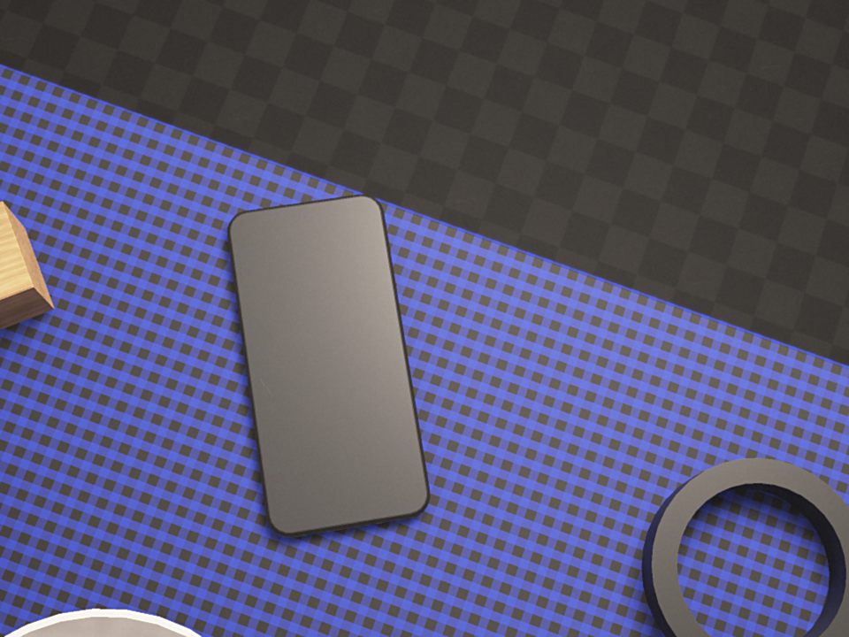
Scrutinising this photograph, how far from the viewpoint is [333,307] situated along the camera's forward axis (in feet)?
2.15

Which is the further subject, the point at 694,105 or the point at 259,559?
the point at 694,105

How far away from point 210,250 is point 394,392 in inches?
4.46

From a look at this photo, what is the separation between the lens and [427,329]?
26.06 inches

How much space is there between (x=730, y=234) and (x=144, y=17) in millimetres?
747

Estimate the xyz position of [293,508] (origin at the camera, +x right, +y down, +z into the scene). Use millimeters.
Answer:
(-60, 86, 632)

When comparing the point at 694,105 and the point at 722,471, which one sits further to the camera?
the point at 694,105

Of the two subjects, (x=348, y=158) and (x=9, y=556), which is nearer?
(x=9, y=556)

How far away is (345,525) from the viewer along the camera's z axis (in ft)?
2.07

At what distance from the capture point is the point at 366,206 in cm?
66.6

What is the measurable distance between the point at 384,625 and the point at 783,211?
114.4 cm

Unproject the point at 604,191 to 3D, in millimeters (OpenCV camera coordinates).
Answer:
(213, -150, 1647)

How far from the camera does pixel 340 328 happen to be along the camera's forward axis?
25.67 inches

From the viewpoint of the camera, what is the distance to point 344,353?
0.65m

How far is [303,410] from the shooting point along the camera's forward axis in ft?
2.11

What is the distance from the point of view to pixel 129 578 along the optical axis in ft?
2.07

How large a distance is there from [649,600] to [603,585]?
0.86 inches
